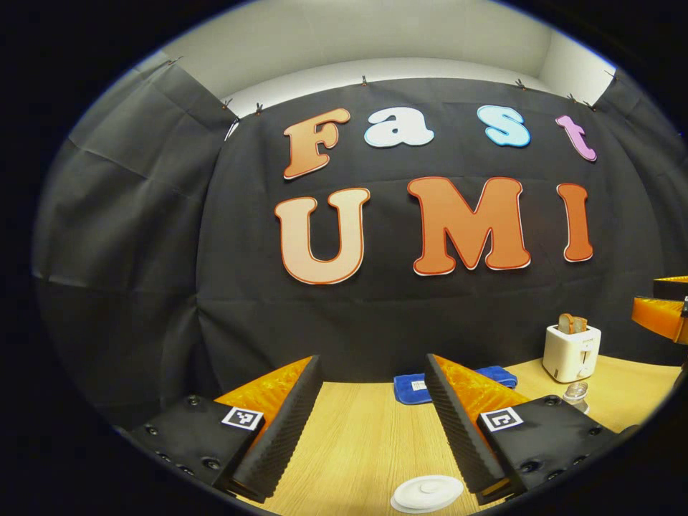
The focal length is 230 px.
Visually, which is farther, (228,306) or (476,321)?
(228,306)

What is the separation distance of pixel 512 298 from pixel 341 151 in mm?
755

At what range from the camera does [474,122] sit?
1.920 feet

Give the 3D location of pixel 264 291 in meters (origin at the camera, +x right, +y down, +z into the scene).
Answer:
(-0.254, 0.117, 0.692)

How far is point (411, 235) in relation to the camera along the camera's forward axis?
0.620 metres

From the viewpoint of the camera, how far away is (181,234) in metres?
0.630

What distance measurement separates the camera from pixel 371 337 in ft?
2.076

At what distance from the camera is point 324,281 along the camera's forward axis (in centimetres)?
67.0

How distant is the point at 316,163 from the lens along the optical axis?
2.335 feet

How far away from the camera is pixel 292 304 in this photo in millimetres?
678

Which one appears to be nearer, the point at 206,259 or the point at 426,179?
the point at 426,179

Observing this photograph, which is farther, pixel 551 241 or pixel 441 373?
pixel 551 241

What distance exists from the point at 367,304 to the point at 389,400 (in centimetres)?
32.7

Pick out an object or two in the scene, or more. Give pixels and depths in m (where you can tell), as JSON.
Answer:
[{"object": "table", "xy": [373, 437], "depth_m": 0.337}, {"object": "toaster", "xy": [572, 352]}, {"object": "blue cloth", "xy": [415, 388], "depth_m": 0.518}, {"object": "lid", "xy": [428, 493]}]

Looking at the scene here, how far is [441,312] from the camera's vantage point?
58.3cm

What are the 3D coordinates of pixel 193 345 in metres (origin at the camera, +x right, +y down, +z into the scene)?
(-0.528, 0.327, 0.610)

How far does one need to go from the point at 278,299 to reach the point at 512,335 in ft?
2.401

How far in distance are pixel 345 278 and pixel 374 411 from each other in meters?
0.430
